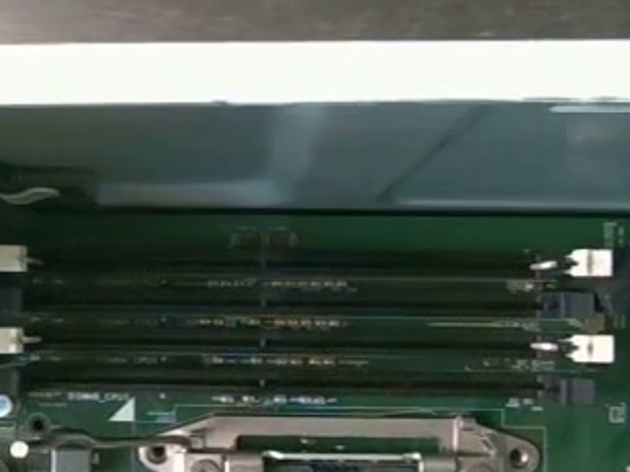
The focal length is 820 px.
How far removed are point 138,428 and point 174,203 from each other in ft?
0.20

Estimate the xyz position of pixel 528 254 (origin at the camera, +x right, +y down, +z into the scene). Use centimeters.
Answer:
(5.5, 0.5, 21.9)

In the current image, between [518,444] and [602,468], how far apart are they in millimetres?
23

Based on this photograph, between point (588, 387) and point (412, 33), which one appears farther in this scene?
point (588, 387)

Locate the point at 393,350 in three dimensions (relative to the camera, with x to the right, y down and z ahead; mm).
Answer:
(20, 30, 215)

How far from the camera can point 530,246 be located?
0.22 meters

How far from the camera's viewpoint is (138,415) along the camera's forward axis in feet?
0.69

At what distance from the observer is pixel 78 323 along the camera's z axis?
208 mm

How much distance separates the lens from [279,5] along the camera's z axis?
6.9 cm

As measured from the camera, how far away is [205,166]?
181mm

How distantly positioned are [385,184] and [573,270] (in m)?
0.06

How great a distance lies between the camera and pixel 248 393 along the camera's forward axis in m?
0.21

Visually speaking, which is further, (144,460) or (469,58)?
(144,460)

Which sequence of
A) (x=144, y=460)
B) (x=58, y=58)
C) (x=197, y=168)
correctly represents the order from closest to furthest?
(x=58, y=58), (x=197, y=168), (x=144, y=460)

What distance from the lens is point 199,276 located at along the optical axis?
8.36 inches

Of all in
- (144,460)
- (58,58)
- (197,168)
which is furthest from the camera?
(144,460)

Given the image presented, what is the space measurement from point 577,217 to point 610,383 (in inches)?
1.73

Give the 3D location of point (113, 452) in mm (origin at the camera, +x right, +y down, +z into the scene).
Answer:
(-53, 57, 208)

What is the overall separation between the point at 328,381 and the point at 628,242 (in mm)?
87

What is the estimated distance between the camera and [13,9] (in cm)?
6.7

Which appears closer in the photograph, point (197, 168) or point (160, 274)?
point (197, 168)

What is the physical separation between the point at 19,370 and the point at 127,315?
31mm

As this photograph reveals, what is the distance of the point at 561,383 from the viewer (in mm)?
202
